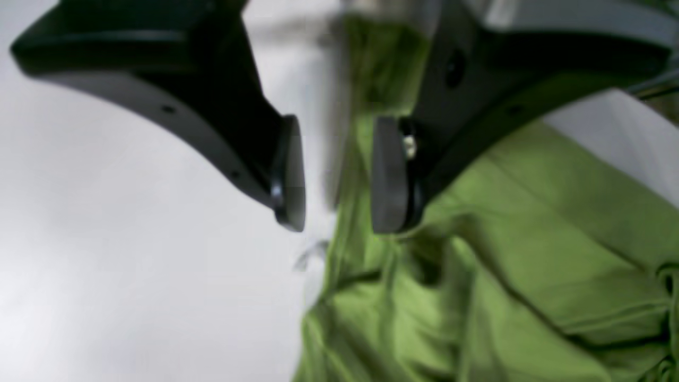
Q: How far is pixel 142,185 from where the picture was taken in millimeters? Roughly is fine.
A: 132 mm.
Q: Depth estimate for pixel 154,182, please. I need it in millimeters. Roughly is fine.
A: 133 mm.
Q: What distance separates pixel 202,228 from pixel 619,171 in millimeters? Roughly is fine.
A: 278 mm.
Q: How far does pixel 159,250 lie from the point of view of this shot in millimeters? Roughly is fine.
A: 131 mm.
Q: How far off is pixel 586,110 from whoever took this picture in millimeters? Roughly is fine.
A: 209 mm.
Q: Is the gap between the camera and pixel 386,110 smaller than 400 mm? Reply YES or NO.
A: YES.
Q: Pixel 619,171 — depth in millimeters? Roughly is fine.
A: 206 mm.
